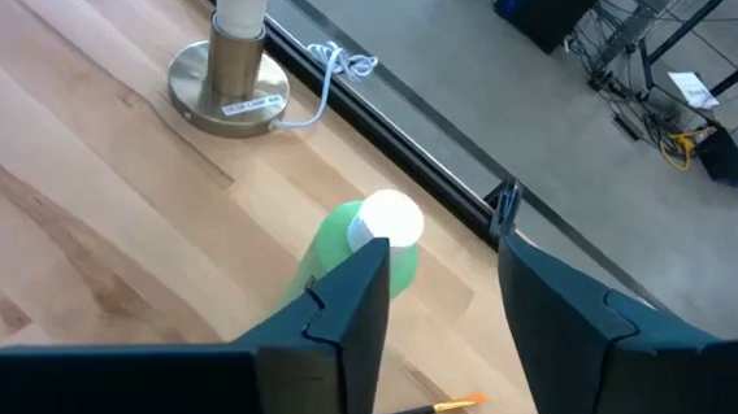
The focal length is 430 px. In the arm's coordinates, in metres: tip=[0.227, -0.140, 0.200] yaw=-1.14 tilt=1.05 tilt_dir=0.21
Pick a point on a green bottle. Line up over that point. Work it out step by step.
Green bottle: at (334, 244)
Where the gripper would land: (308, 402)
Offset right in the image ~ -0.019 m (measured parallel to the ground, though from here the point appears right of the landing spot)
Offset up in the image ~ 0.040 m
Image right, in the arm's axes = (cos(yaw), sin(yaw)) = (cos(-1.14), sin(-1.14)) = (0.418, -0.909)
Image up, in the arm's axes = (-sin(yaw), cos(yaw)) = (0.909, 0.418)
Move = offset right * image right + offset up * image up = -0.019 * (0.418, -0.909) + 0.040 * (0.909, 0.418) = (0.028, 0.034) m
New position = tip + move = (0.227, -0.140) + (0.028, 0.034) = (0.255, -0.106) m
Distance to move = sqrt(0.028**2 + 0.034**2) = 0.044 m
Lined up before the move (within 0.02 m)? 0.044 >= 0.02, so no
